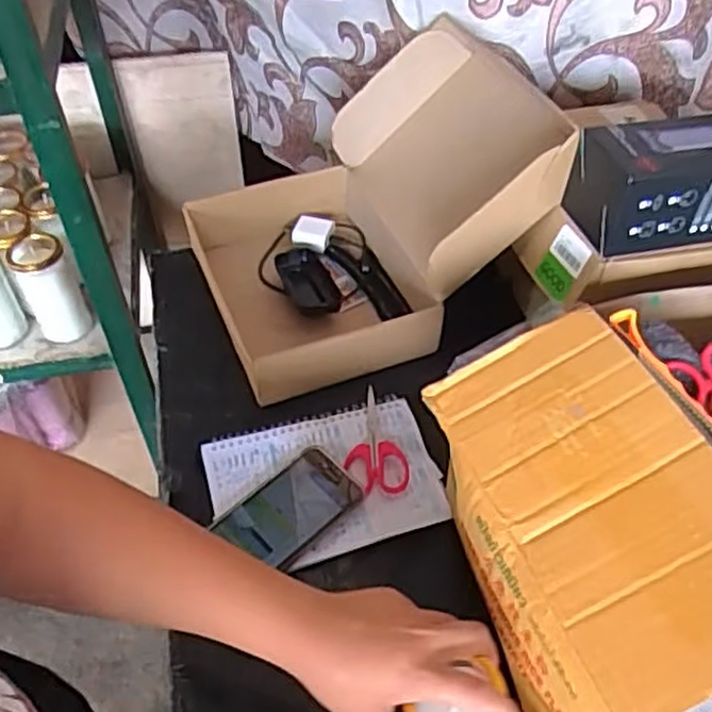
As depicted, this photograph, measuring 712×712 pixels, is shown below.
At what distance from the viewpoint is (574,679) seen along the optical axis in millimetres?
446

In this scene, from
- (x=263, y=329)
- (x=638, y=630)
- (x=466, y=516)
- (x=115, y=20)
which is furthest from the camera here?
(x=115, y=20)

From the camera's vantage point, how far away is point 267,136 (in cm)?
123.8

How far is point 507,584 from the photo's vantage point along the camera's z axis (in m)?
0.501

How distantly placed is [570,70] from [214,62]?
0.583 meters

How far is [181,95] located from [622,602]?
3.445ft

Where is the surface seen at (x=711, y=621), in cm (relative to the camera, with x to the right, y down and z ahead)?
(20.7, 15.4, 42.9)

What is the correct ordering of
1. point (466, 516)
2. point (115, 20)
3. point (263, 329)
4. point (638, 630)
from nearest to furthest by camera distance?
point (638, 630) → point (466, 516) → point (263, 329) → point (115, 20)

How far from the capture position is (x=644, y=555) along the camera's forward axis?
463mm

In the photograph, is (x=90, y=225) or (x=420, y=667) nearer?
(x=420, y=667)

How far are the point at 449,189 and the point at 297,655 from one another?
53.8 centimetres

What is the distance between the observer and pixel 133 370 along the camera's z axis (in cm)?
106.0

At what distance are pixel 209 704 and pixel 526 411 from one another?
333mm

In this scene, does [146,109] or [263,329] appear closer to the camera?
[263,329]

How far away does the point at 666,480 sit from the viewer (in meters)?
0.483

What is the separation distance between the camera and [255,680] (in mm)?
589

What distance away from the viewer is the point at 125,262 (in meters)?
1.152

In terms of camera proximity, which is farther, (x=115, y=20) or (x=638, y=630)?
(x=115, y=20)

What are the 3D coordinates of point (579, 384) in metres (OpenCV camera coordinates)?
(0.163, 0.021, 0.540)

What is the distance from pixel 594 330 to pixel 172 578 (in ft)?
1.134

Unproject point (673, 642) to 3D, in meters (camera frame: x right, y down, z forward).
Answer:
(0.185, 0.167, 0.431)

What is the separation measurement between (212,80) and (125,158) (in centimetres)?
20.5

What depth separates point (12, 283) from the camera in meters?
0.982
